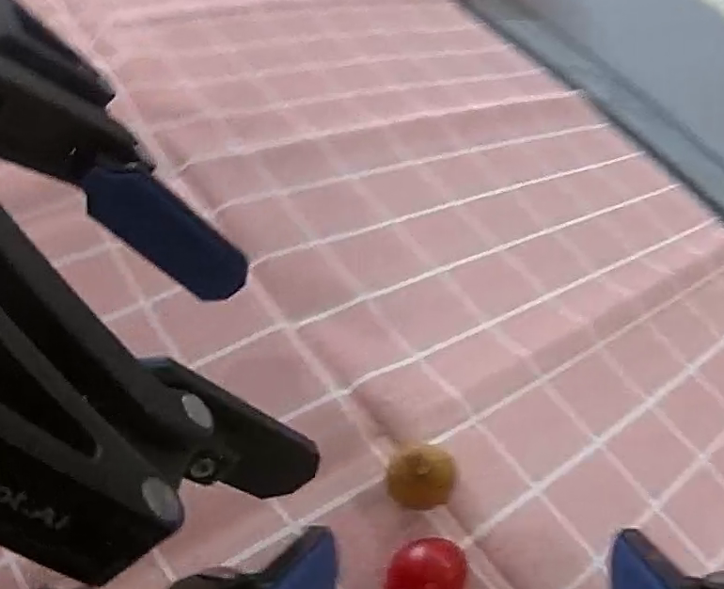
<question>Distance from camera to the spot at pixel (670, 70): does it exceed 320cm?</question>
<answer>No</answer>
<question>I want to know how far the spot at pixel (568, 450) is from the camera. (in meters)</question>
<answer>0.287m</answer>
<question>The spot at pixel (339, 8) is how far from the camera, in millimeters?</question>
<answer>536mm</answer>
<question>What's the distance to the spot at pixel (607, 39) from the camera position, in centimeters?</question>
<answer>164.5cm</answer>
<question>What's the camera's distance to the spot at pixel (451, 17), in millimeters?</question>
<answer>582mm</answer>
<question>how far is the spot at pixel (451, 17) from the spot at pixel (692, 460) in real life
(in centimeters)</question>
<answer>43.5cm</answer>
